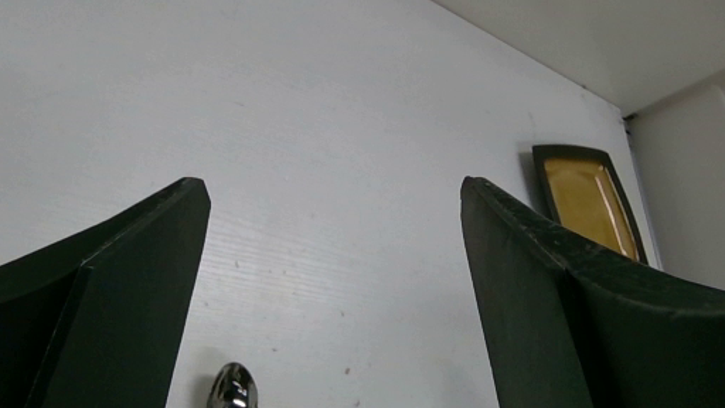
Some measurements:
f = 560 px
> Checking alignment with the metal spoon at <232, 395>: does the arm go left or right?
left
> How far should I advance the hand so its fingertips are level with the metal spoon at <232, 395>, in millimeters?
13
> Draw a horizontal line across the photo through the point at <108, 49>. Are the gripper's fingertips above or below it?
below
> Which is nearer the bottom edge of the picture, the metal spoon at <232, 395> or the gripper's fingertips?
the metal spoon at <232, 395>
